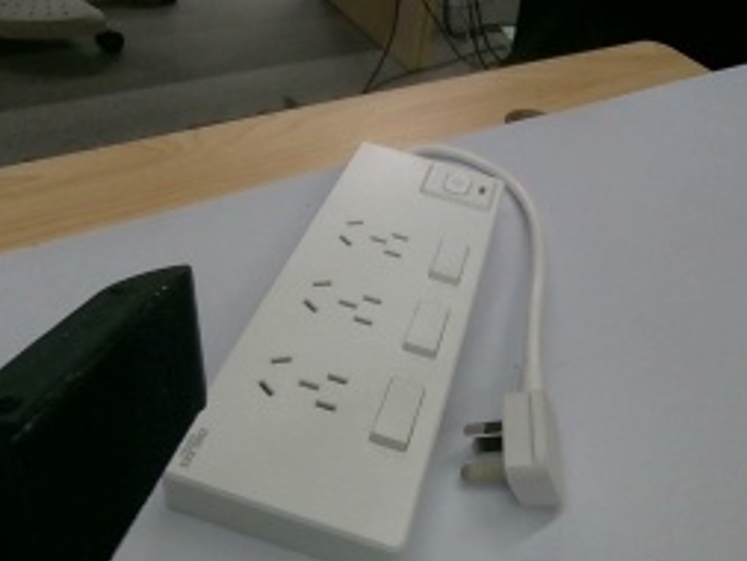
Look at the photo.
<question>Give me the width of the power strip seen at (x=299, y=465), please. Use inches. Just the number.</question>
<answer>3.3</answer>
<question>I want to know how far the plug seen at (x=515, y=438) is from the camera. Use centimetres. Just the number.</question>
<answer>23.2</answer>
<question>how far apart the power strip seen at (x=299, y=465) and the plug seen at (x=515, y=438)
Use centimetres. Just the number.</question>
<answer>7.7</answer>
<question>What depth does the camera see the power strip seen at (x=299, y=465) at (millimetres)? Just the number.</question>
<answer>220</answer>
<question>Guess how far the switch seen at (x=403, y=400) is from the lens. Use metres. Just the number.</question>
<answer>0.243</answer>
